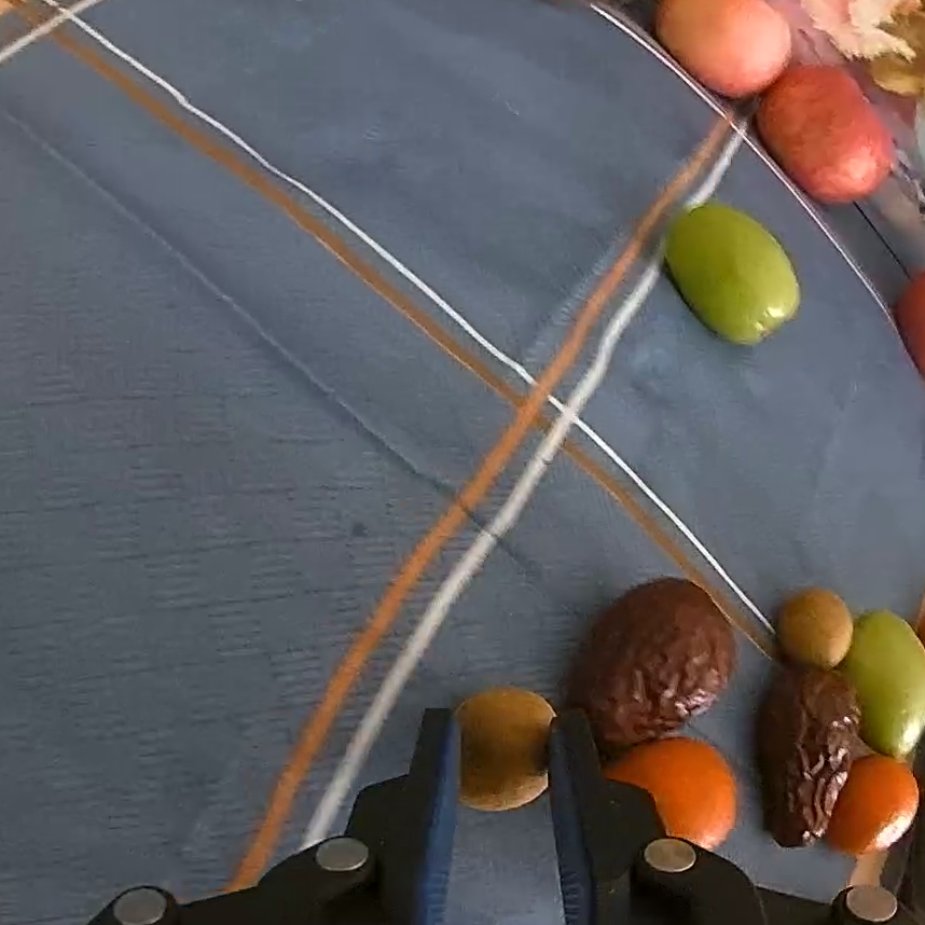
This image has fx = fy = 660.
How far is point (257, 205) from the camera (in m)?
0.136
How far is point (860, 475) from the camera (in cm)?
23.8
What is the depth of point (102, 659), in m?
0.105
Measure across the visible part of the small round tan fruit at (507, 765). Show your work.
True span ≈ 2.6 cm
Opposite edges: (503, 686), (510, 809)
Span in pixels = √((510 − 503)² + (809 − 686)²) = 123 px
